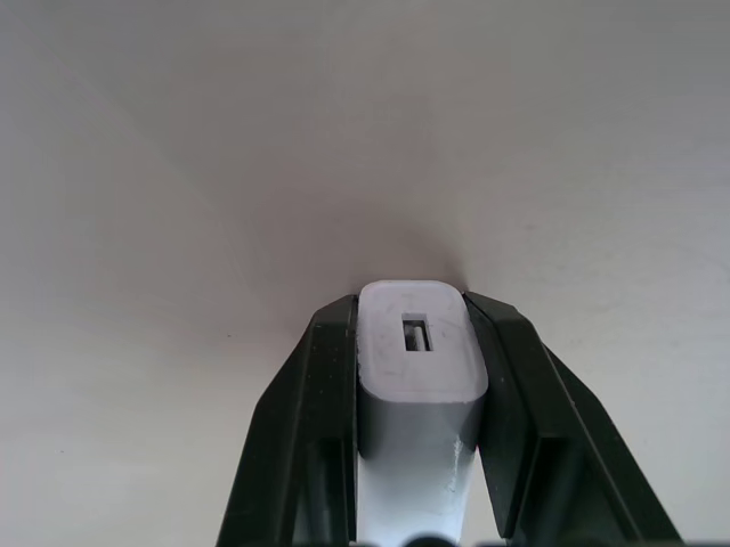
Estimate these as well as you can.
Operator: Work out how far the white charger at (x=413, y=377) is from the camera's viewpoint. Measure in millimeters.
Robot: 74 mm
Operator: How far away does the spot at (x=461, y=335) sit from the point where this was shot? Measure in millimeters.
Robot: 82 mm
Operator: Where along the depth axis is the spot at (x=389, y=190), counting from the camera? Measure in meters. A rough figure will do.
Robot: 0.09 m
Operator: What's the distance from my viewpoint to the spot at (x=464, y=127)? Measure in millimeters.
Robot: 83 mm
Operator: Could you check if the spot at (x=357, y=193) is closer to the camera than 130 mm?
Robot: yes
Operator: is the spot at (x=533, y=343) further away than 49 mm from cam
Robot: yes
